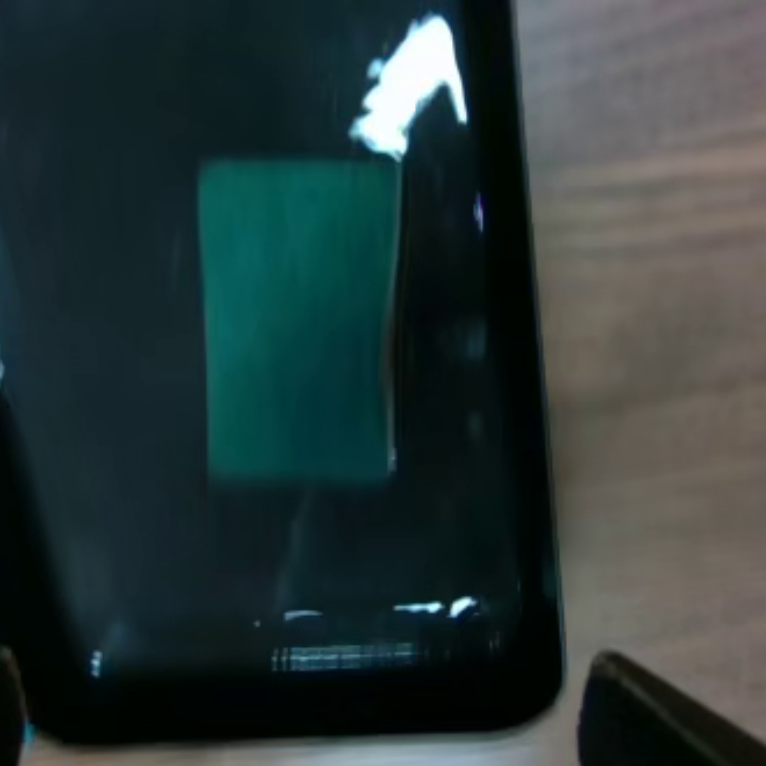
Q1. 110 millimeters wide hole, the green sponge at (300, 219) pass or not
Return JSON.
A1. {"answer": true}

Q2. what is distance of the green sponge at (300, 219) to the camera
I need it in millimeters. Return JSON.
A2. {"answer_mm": 208}

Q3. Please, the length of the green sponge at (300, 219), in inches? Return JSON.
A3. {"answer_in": 3.7}

